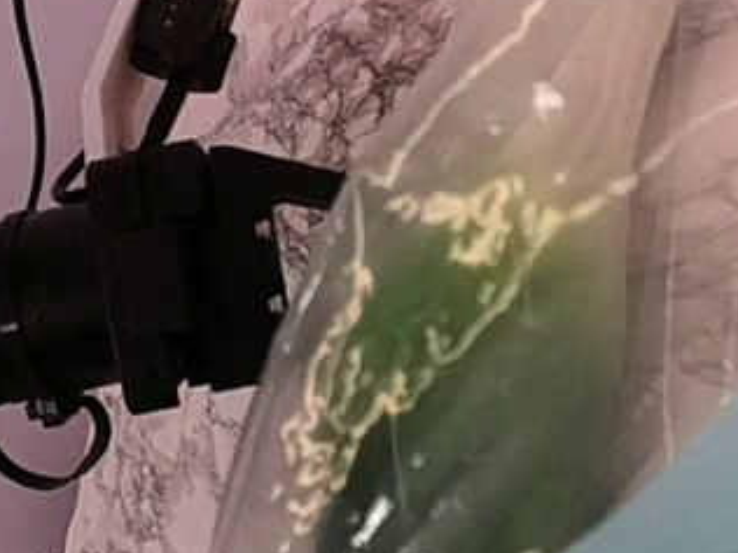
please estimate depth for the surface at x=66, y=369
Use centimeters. 22.1 cm
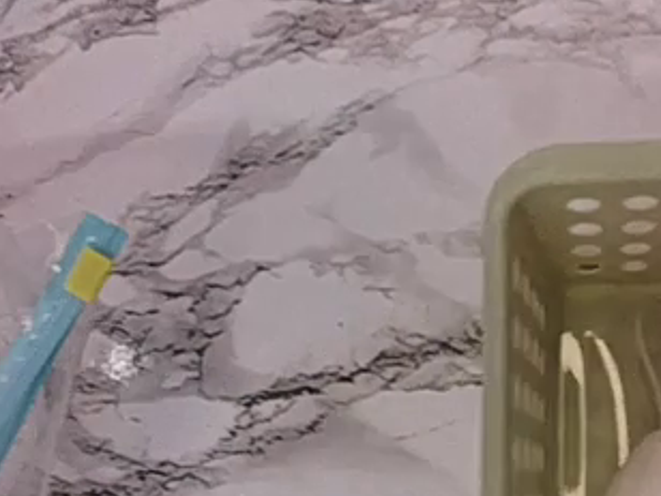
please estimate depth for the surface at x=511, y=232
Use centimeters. 17.6 cm
